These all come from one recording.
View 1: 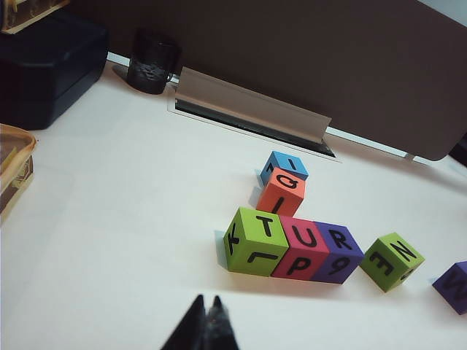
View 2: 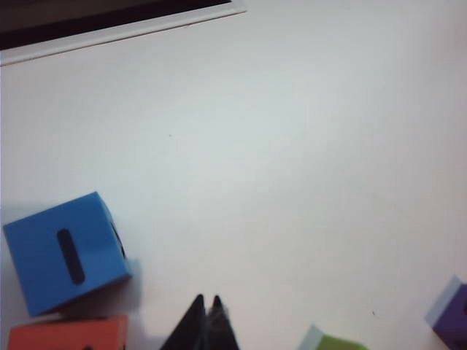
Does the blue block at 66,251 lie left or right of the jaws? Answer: left
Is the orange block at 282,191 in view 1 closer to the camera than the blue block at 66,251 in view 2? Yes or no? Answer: No
